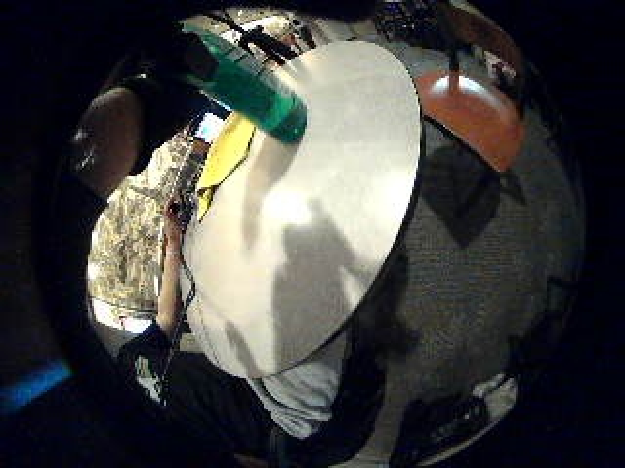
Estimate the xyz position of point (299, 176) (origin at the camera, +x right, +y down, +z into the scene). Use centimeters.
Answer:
(-1.2, -3.4, 9.9)

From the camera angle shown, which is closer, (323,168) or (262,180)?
(323,168)

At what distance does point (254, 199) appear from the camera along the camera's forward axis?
0.130 meters

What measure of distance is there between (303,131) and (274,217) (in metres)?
0.075

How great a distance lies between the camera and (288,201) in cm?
10.1

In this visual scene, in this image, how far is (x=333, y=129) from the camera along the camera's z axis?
0.091 meters

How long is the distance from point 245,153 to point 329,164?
149 millimetres

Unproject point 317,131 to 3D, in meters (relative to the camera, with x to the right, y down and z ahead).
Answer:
(0.000, -0.071, 0.100)

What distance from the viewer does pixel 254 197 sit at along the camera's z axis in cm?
13.1

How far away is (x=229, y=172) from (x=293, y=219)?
0.172 meters

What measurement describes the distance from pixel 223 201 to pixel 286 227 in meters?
0.145

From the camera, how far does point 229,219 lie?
0.157 m

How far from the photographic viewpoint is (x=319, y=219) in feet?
0.266

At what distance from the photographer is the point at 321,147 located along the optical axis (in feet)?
0.307

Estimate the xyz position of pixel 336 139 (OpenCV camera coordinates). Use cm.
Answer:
(1.3, -5.6, 8.7)

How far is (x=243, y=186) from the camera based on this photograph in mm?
154

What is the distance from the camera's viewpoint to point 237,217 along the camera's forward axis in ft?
0.475

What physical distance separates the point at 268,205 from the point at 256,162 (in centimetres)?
6.9
